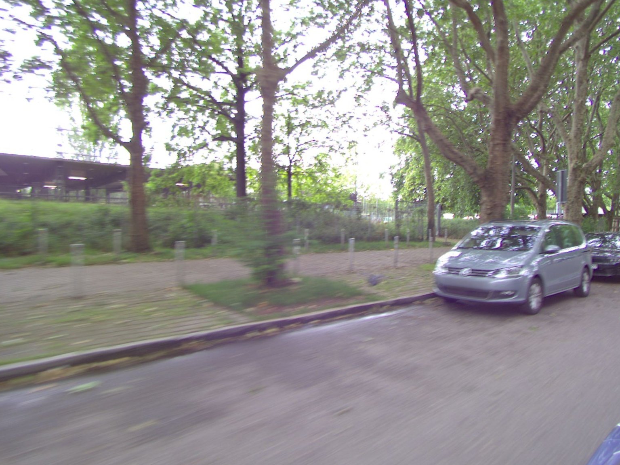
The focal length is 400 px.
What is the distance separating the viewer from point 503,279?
689 centimetres

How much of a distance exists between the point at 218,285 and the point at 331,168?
24500 mm

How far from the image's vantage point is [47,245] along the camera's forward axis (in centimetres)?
1222

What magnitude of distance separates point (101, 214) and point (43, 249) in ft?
20.8

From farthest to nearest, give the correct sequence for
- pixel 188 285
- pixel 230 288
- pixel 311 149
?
pixel 311 149 → pixel 188 285 → pixel 230 288

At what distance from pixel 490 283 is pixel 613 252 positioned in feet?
23.5

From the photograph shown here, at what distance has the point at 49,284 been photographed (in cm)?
771

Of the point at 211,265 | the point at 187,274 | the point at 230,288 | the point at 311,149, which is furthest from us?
the point at 311,149

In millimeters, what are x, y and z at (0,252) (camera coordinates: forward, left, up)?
(11403, 8831, -540)

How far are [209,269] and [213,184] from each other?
19.4m

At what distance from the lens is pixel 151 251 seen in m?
12.8

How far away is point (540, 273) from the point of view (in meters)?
7.48

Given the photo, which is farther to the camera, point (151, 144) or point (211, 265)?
point (151, 144)

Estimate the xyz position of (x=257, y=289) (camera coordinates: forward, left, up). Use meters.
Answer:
(7.49, 0.97, -1.01)

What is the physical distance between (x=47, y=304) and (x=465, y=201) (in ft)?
115

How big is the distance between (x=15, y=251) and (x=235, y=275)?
23.2 ft

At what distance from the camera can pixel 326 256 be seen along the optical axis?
47.2 feet

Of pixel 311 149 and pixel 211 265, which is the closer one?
pixel 211 265

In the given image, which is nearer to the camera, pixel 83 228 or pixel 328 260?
pixel 328 260

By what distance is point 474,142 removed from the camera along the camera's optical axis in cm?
3612

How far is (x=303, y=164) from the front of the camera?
32.3 meters

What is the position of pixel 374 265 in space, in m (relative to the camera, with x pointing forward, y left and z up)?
(12.44, -2.00, -0.98)

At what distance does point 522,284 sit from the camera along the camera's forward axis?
6826 mm
